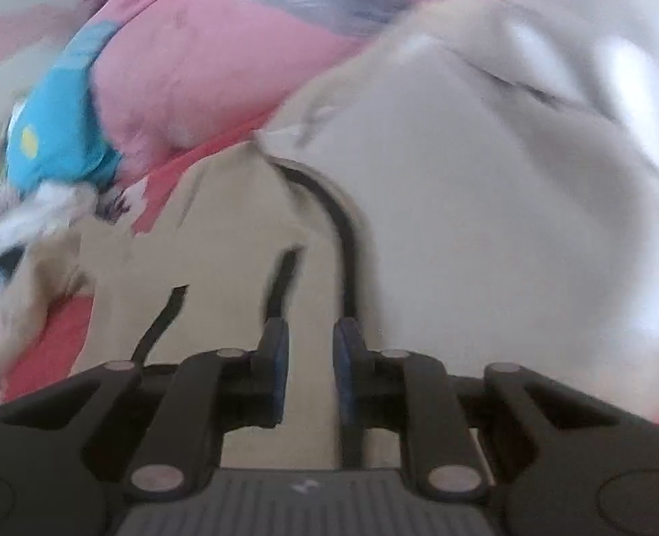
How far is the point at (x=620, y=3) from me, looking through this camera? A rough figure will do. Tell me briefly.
About 24 cm.
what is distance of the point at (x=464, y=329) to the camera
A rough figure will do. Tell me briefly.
23 cm.
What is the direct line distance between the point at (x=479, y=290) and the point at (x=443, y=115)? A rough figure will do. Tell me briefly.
The distance is about 18 cm.
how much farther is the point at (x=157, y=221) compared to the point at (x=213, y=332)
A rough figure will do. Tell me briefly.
Something like 18 cm.
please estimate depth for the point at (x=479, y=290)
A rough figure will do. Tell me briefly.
Looks like 24 cm.
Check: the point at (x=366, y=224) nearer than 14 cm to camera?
no
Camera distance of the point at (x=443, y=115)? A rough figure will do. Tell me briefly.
Depth: 36 cm.
